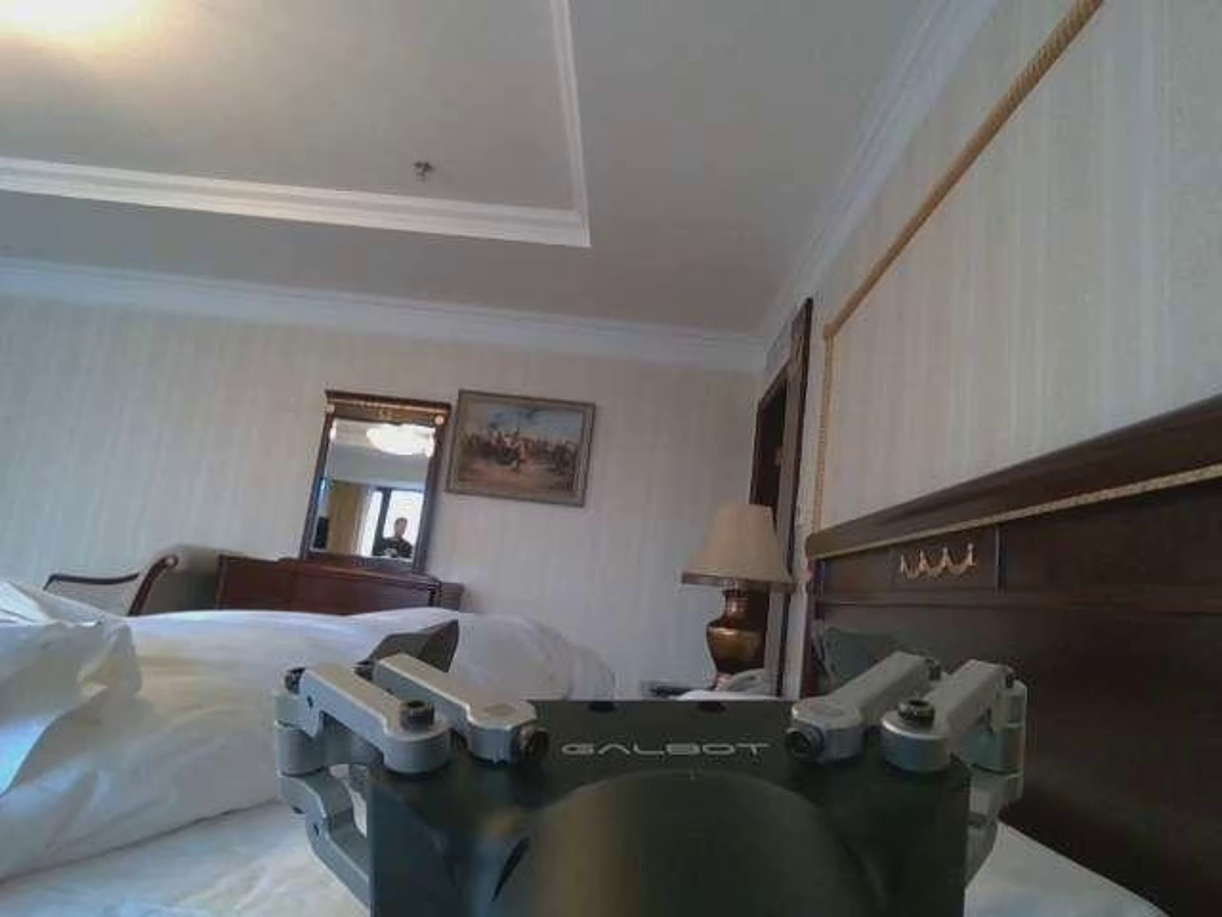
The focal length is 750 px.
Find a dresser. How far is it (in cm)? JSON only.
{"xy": [287, 583], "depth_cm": 373.9}
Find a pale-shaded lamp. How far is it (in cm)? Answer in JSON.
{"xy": [739, 558], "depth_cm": 275.5}
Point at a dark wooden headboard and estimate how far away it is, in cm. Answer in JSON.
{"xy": [1066, 568], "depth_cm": 102.0}
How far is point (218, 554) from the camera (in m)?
3.78
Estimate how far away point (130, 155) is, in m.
3.38
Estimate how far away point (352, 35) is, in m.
2.45
